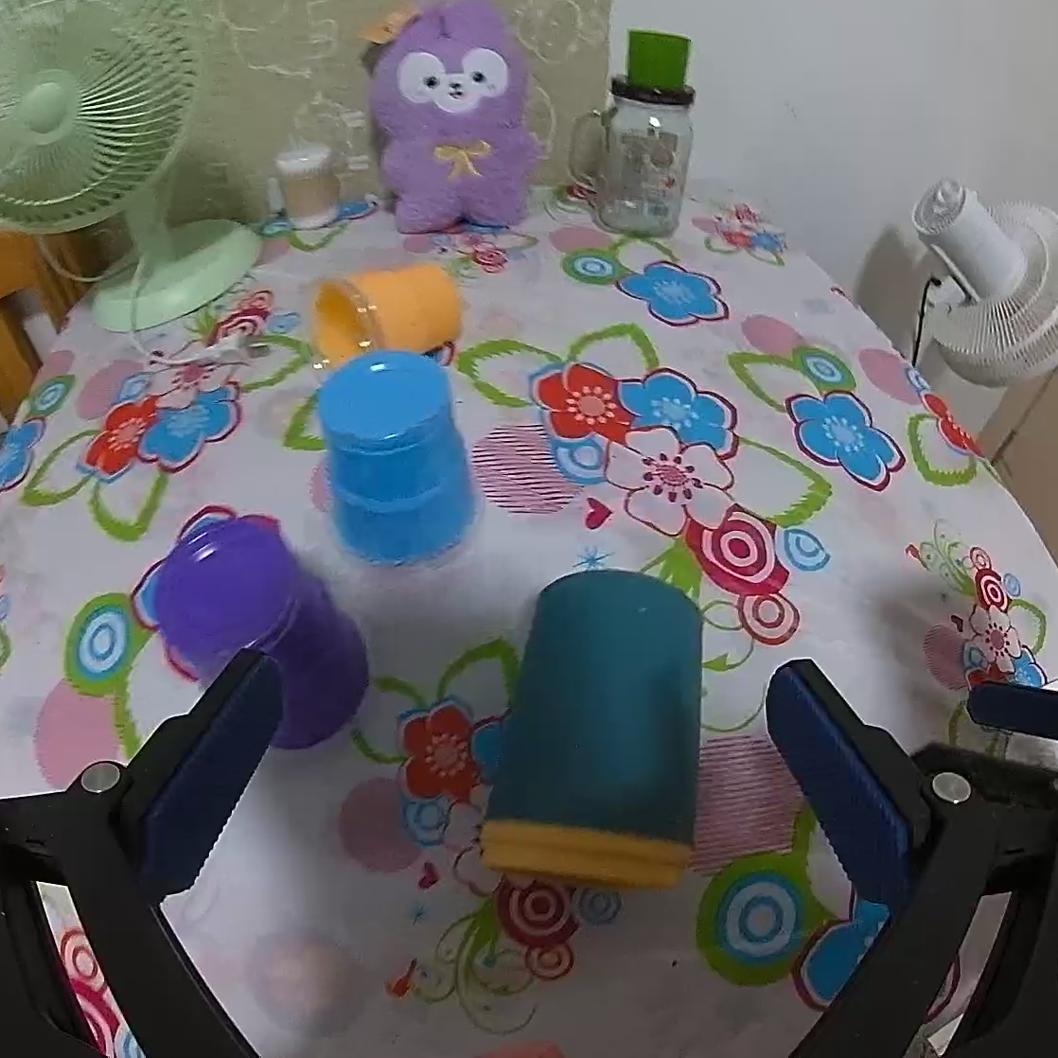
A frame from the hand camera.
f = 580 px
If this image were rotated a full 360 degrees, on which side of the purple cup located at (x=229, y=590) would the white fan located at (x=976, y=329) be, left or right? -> right
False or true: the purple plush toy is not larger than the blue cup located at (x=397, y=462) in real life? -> false
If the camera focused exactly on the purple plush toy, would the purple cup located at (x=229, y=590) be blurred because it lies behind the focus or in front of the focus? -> in front of the focus
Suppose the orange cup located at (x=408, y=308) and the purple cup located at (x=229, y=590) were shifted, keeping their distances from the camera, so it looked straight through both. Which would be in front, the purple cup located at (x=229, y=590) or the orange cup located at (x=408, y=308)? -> the purple cup
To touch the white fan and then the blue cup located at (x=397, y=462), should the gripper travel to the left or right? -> left
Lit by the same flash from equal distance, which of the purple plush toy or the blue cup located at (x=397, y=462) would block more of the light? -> the purple plush toy
